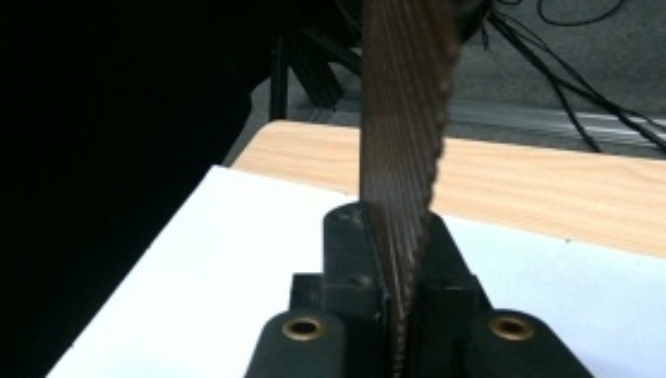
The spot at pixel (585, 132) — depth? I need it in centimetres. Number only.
122.0
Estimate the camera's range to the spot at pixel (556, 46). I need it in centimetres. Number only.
144.9
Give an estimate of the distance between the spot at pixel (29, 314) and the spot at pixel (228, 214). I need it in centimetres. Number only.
78.0
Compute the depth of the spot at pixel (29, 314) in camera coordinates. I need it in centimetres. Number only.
106.9
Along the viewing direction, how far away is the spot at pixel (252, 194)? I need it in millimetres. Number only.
545
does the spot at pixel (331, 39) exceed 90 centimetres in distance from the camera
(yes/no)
Yes.
